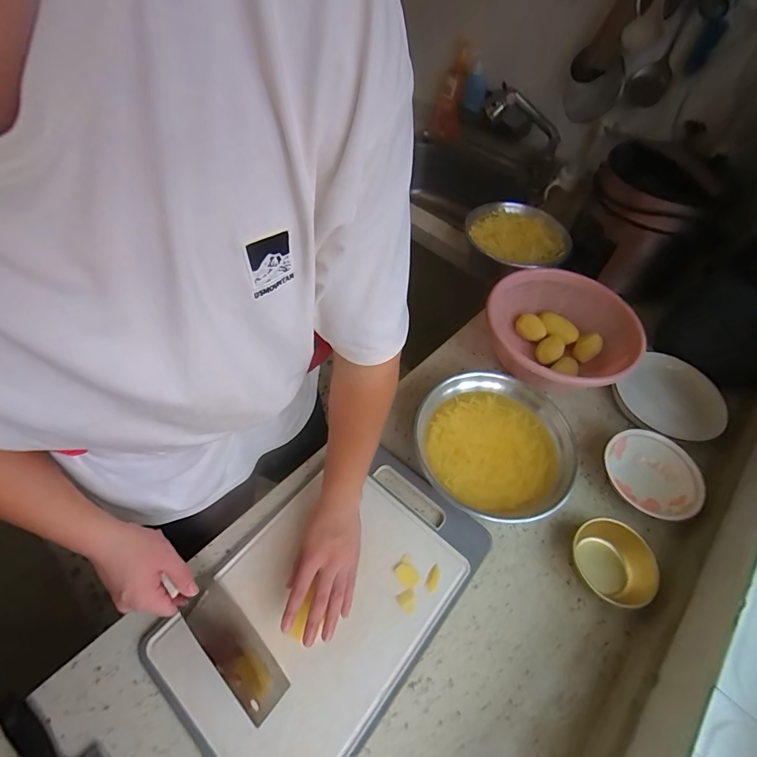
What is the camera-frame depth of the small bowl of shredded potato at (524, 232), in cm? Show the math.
Edge pixels: (468, 215), (569, 253)
Real span across the view ≈ 26.1 cm
Span in pixels = √((569 - 468)² + (253 - 215)²) = 108 px
Focal length ≈ 390 px
Depth = focal length · real span / span in pixels = 390 · 26.1 / 108 = 94.2 cm
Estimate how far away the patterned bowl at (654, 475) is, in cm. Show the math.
Edge pixels: (606, 474), (702, 474)
Real span across the view ≈ 16.0 cm
Span in pixels = 702 - 606 = 96 px
Depth = focal length · real span / span in pixels = 390 · 16.0 / 96 = 65.0 cm
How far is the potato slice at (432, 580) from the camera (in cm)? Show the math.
Edge pixels: (437, 565), (429, 592)
Real span across the view ≈ 4.1 cm
Span in pixels = √((437 - 429)² + (592 - 565)²) = 28 px
Depth = focal length · real span / span in pixels = 390 · 4.1 / 28 = 57.1 cm
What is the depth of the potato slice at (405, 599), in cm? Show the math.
Edge pixels: (409, 588), (409, 613)
Real span across the view ≈ 3.5 cm
Span in pixels = 613 - 588 = 25 px
Depth = focal length · real span / span in pixels = 390 · 3.5 / 25 = 54.6 cm
